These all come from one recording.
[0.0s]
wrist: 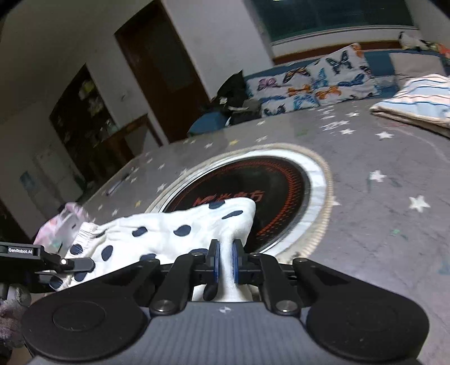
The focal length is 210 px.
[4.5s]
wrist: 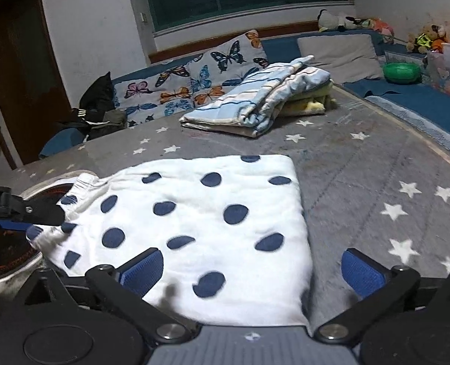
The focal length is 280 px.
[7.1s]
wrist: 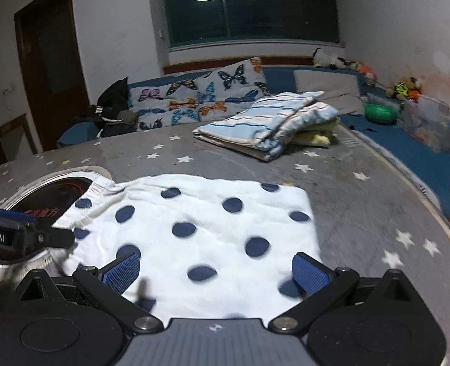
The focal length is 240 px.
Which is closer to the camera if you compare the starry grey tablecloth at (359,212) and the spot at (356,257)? the spot at (356,257)
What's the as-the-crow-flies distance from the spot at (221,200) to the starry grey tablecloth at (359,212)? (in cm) 15.8 cm
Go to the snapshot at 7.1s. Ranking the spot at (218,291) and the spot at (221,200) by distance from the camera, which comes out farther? the spot at (221,200)
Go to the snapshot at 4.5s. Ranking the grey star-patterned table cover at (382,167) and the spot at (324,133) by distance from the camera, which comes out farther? the spot at (324,133)
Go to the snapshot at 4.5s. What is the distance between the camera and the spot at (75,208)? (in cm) 25.5 cm
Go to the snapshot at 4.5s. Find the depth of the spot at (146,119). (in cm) 175.8 cm
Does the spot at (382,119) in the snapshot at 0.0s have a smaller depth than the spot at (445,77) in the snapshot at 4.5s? yes
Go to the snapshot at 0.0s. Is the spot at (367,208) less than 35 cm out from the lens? yes
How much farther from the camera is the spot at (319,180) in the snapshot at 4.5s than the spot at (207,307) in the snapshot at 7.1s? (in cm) 13.3 cm
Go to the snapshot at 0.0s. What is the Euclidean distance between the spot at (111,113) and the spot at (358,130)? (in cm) 341.6 cm
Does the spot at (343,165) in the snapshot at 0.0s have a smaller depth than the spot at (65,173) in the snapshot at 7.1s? yes
